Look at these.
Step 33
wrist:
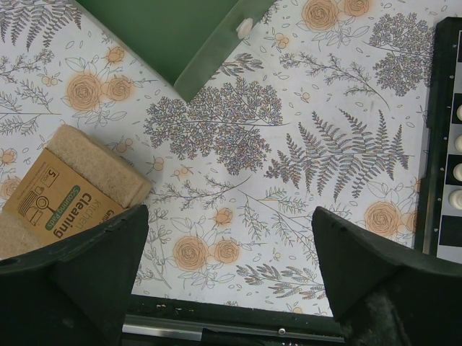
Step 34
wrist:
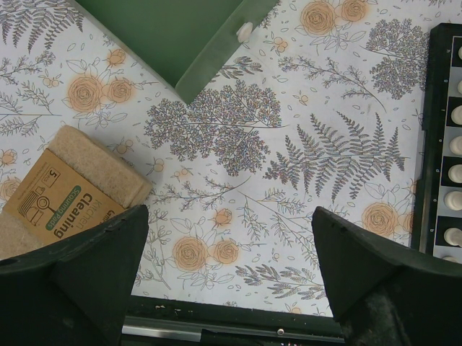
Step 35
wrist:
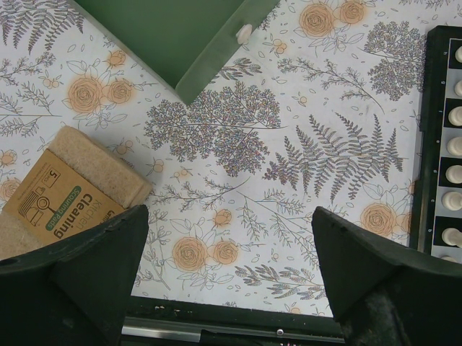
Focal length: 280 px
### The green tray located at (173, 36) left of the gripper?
Yes.

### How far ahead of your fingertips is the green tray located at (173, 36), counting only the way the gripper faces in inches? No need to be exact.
10

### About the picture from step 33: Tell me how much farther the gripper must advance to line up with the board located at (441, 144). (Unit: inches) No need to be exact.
5

